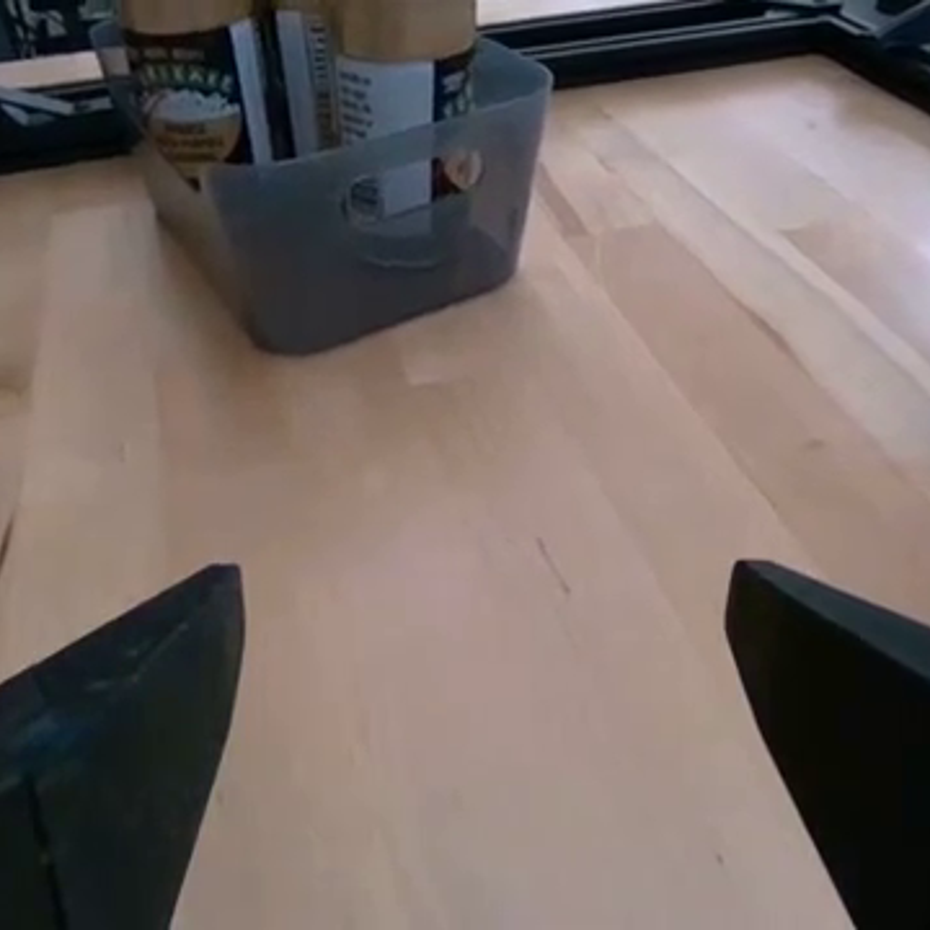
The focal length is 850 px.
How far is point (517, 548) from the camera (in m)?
0.259
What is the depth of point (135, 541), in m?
0.270
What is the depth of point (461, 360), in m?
0.328
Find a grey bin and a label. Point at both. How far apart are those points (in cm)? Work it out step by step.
Grey bin: at (321, 275), depth ≈ 31.6 cm
Label: at (195, 73), depth ≈ 33.5 cm
Difference in the image plane ≈ 10.0 cm
Depth difference = 33.5 - 31.6 = 1.9 cm
Total distance = √(difference in the image plane² + depth difference²) = √(10.0² + 1.9²) = 10.2 cm
